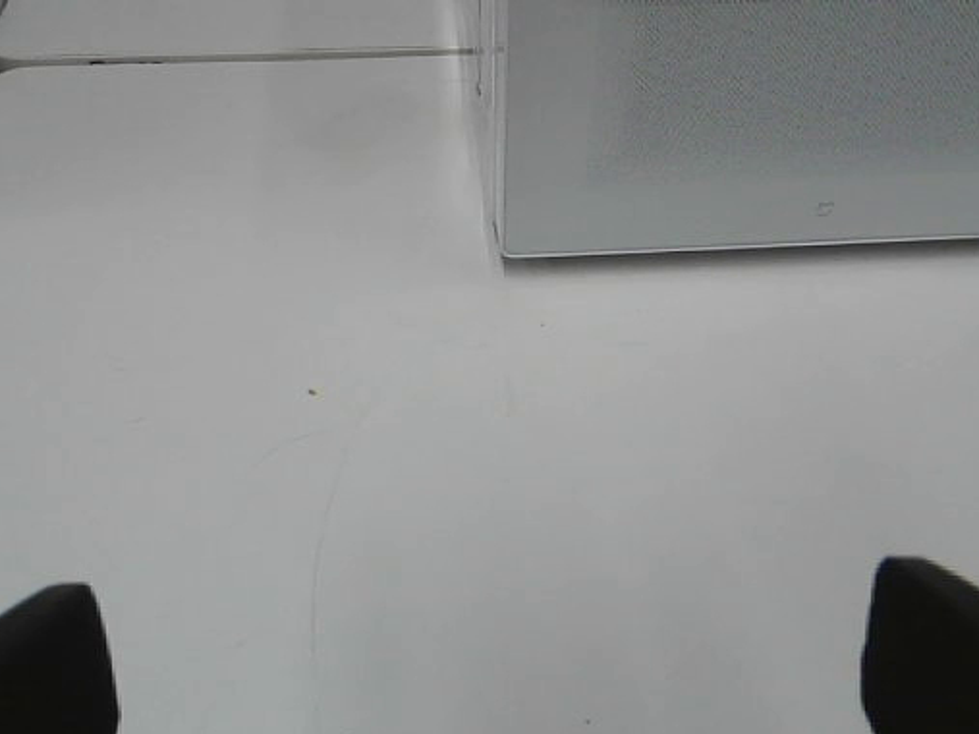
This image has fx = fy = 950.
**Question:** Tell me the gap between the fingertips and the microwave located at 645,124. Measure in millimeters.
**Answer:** 403 millimeters

